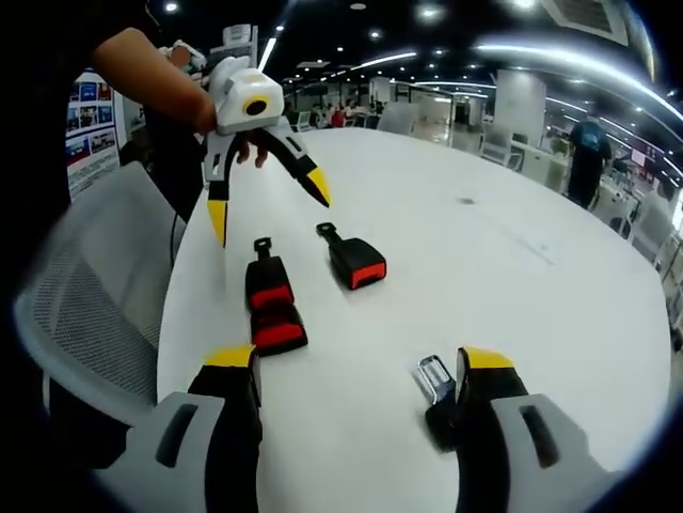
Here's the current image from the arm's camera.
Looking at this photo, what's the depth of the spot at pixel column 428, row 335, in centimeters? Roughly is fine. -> Around 21 centimeters
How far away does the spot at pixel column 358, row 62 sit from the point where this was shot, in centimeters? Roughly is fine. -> Around 457 centimeters
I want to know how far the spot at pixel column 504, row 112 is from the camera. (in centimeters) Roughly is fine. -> Around 280 centimeters
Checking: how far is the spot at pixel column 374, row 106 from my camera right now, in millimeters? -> Around 4582 millimeters
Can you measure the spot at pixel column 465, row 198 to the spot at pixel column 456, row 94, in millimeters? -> Around 5566 millimeters
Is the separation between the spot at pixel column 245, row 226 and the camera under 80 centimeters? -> Yes
